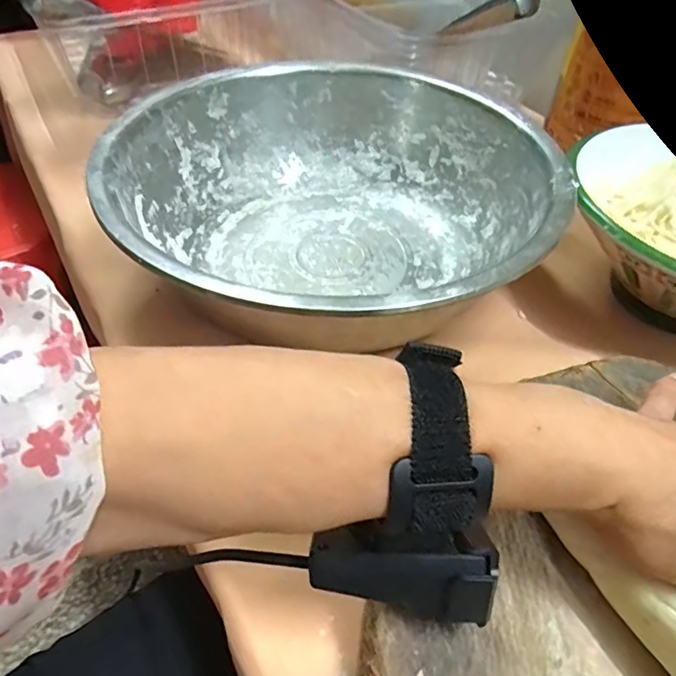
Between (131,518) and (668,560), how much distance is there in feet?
0.622

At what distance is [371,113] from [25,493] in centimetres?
48.8

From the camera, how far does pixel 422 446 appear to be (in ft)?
0.569

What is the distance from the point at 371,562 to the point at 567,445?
0.286 ft

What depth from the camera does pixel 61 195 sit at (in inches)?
19.99

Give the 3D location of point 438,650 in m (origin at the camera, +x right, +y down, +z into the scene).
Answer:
(0.043, 0.135, 0.229)

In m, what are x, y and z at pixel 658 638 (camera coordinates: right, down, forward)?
(0.127, 0.119, 0.210)

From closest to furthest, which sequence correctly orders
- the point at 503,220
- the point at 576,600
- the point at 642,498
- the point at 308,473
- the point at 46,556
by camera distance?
the point at 46,556, the point at 308,473, the point at 642,498, the point at 576,600, the point at 503,220

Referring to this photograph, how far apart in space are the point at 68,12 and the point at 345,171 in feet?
1.051

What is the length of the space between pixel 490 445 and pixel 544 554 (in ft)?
0.386

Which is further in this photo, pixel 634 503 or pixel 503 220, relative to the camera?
pixel 503 220

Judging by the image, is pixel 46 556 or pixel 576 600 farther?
pixel 576 600

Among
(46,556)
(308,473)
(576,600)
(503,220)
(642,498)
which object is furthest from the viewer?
(503,220)

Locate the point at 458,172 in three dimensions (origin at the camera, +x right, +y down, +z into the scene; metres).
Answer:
(0.115, -0.158, 0.504)

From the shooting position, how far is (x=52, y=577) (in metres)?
0.142

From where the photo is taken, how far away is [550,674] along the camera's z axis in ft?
0.735

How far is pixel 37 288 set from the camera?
141 mm

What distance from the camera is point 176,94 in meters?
0.461

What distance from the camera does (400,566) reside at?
0.206 m

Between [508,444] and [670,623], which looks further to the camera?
[670,623]

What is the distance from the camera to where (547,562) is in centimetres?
25.6

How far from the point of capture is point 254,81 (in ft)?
1.648
